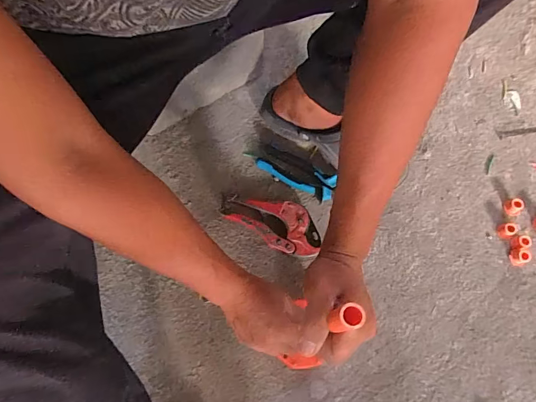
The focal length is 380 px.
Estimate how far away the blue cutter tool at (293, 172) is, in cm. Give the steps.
Edges: (251, 151), (333, 193)
Real size parallel to the image plane ~ 16.9 cm
Size in the image = sqrt((333 - 251)**2 + (193 - 151)**2) = 92 px
Depth = focal length * real size / size in the image = 380 * 16.9 / 92 = 69.8 cm
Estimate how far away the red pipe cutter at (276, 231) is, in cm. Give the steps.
Edges: (221, 207), (321, 238)
Real size parallel to the image plane ~ 18.3 cm
Size in the image = sqrt((321 - 221)**2 + (238 - 207)**2) = 105 px
Depth = focal length * real size / size in the image = 380 * 18.3 / 105 = 66.2 cm
